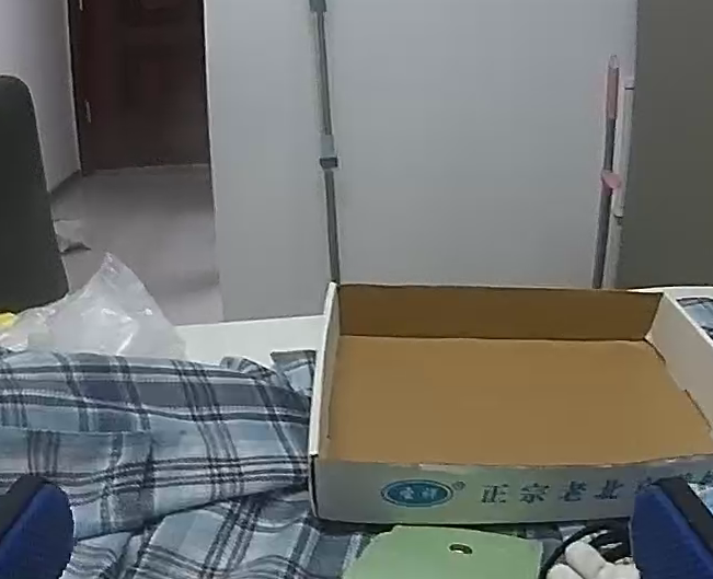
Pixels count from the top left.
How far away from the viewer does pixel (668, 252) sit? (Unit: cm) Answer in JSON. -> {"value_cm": 130.7}
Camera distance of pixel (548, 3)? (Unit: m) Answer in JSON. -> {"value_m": 1.336}
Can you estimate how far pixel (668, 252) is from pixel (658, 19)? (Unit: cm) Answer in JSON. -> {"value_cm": 49.9}
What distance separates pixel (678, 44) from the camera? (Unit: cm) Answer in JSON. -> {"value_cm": 117.4}
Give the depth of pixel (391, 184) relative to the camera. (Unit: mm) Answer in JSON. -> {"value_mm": 1470}
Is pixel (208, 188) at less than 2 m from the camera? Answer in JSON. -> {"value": false}
